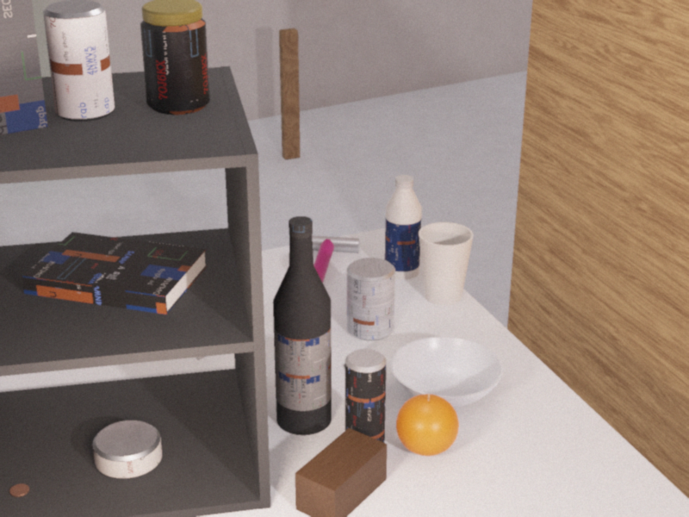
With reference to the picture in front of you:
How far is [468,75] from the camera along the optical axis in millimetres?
4777

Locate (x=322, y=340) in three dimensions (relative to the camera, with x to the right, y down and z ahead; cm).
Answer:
(-2.9, 10.7, 147.1)

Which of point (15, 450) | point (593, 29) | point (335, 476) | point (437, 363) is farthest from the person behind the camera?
point (593, 29)

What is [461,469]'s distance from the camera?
1462 mm

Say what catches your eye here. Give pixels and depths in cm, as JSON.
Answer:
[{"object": "bottle", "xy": [302, 339], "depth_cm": 145.8}, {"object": "can", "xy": [79, 59], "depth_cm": 123.0}]

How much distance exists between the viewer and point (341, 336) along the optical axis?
5.758ft

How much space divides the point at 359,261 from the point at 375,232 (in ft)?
1.147

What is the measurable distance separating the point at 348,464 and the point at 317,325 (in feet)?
0.606

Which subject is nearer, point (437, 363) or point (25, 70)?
point (25, 70)

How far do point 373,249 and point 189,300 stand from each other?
700 mm

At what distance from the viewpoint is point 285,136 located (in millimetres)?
3964

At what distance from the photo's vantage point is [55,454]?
1.467 m

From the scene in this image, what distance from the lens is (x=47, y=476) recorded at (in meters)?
1.426

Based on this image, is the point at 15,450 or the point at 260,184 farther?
the point at 260,184

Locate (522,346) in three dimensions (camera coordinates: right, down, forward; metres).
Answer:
(0.271, 0.135, 1.729)

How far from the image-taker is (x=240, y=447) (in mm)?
1481

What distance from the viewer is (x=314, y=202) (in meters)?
3.683

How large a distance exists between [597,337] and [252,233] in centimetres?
99.4
